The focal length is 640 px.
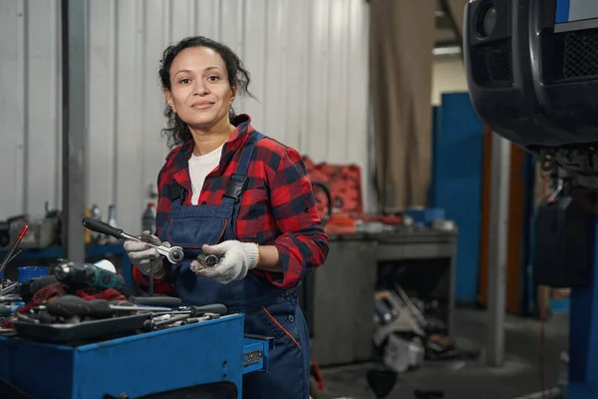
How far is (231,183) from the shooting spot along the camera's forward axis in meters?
1.46

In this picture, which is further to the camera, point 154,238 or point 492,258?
point 492,258

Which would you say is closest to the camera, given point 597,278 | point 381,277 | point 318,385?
point 597,278

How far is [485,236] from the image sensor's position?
5660mm

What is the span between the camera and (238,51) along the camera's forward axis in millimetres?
3848

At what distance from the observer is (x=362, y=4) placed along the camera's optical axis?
15.0 ft

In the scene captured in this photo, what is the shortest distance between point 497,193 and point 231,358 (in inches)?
118

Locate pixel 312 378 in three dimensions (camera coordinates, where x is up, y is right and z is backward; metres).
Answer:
(-0.84, 0.06, -3.03)

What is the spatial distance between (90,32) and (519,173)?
3624 mm

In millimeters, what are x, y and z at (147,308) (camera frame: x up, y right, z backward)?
(-188, -262, -1110)

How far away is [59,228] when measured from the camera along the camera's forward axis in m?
2.78

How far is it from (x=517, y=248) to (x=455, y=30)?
1878 mm

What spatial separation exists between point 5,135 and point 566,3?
2.43 meters

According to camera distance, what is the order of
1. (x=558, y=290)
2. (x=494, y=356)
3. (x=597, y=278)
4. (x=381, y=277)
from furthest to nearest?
1. (x=558, y=290)
2. (x=381, y=277)
3. (x=494, y=356)
4. (x=597, y=278)

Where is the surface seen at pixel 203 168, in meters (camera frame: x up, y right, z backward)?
(0.08, -0.23, -1.54)

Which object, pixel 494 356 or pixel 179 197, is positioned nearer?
pixel 179 197

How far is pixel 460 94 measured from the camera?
18.5ft

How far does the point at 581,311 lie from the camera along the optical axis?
8.41ft

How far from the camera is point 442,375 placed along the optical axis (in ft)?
11.9

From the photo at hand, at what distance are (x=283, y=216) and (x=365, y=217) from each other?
2.87 metres

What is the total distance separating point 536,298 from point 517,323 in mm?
332

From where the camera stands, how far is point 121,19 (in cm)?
331
